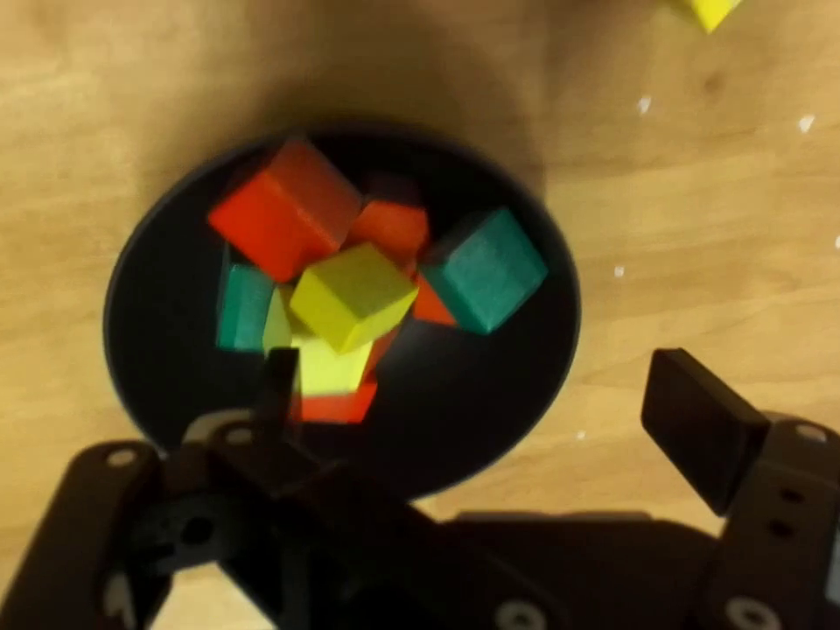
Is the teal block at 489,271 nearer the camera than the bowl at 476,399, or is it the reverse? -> the teal block
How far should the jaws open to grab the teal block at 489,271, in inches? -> 1.5 inches
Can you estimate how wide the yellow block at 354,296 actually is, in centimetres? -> 4.0 centimetres
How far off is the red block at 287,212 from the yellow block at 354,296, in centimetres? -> 3.6 centimetres
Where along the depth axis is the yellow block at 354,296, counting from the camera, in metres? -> 0.221 metres
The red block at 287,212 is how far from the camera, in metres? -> 0.215 metres
